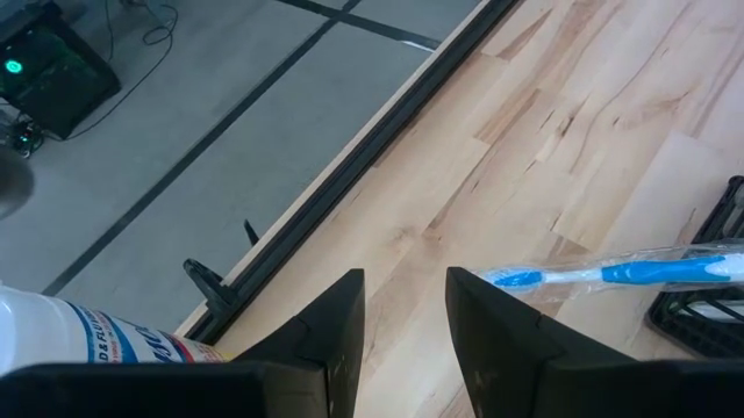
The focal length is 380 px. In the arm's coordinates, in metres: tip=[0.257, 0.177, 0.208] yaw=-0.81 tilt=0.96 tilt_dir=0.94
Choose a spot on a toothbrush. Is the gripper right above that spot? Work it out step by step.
Toothbrush: at (716, 268)
Spot straight below the gripper: (462, 390)
Error right in the image ≈ 0.137 m
Error up in the image ≈ 0.034 m
Image right, in the arm's axes = (cos(yaw), sin(yaw)) = (cos(-0.81), sin(-0.81)) = (0.689, -0.724)
Image up, in the arm's axes = (-sin(yaw), cos(yaw)) = (0.724, 0.689)
Move = error right × image right + error up × image up = 0.137 × (0.689, -0.724) + 0.034 × (0.724, 0.689) = (0.119, -0.076) m
New position = tip + move = (0.257, 0.177) + (0.119, -0.076) = (0.376, 0.101) m
Distance to move = √(0.119² + (-0.076)²) = 0.141 m
Lined up (within 0.02 m)? 0.141 ≥ 0.02, so no
